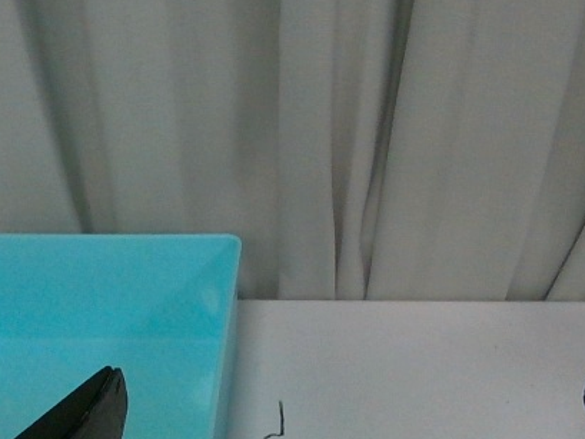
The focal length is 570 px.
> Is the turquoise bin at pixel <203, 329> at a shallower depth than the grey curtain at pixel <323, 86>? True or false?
False
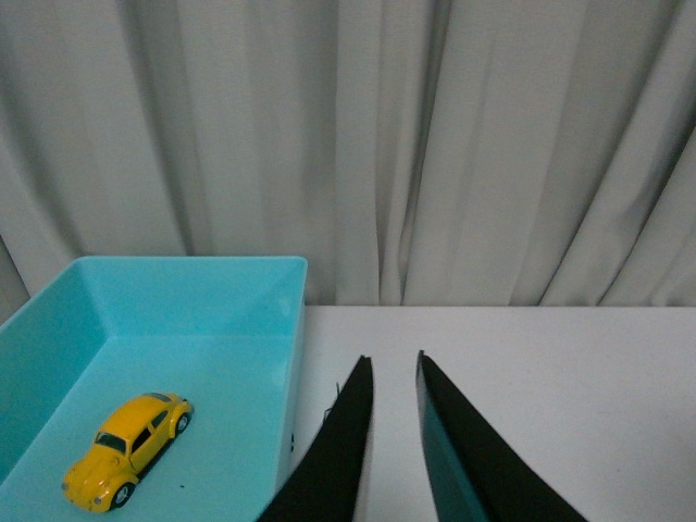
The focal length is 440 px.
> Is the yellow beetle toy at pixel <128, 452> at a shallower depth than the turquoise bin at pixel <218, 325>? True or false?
True
